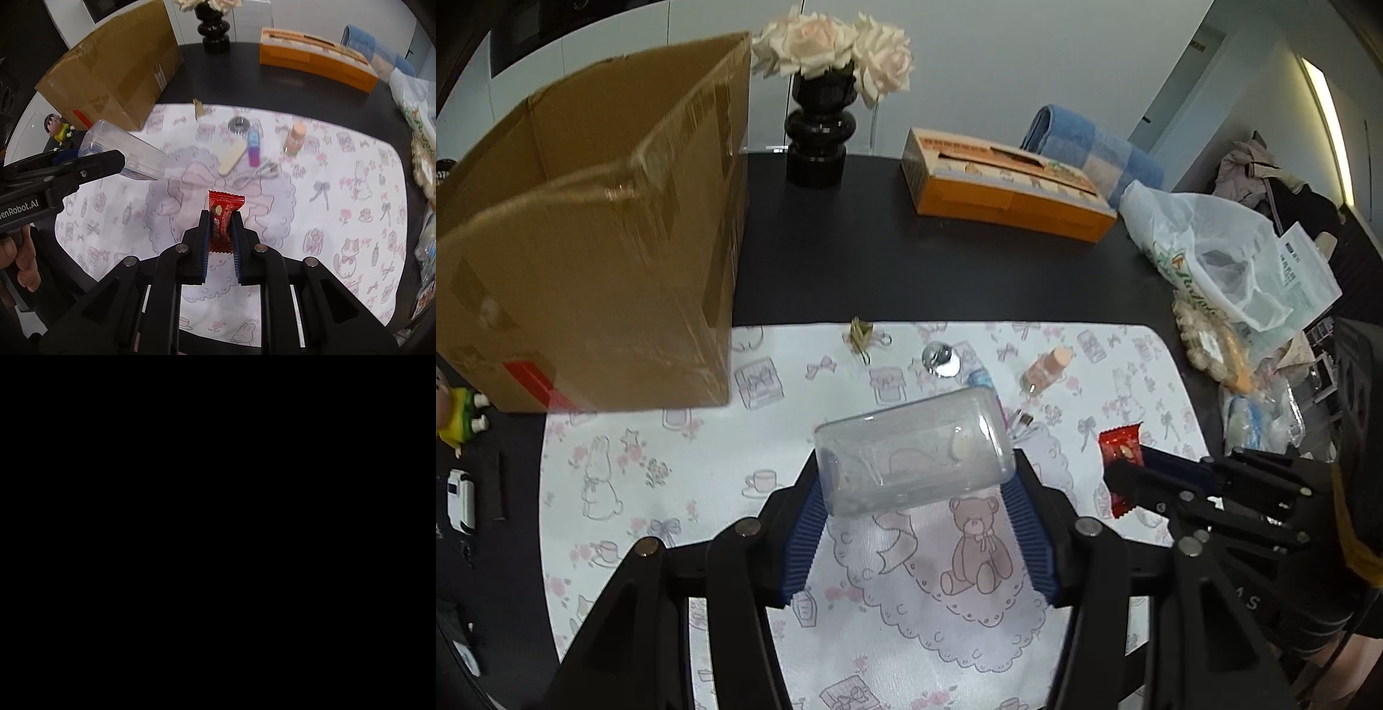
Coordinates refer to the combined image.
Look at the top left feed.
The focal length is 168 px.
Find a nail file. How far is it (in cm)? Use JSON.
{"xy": [232, 159], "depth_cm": 25.5}
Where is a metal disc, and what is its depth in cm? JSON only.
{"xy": [238, 124], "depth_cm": 28.7}
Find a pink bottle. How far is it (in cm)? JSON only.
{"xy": [295, 138], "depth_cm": 21.3}
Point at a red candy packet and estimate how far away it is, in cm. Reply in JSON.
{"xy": [222, 215], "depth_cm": 11.5}
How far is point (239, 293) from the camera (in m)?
0.184
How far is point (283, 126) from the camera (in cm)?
27.5
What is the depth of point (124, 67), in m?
0.217
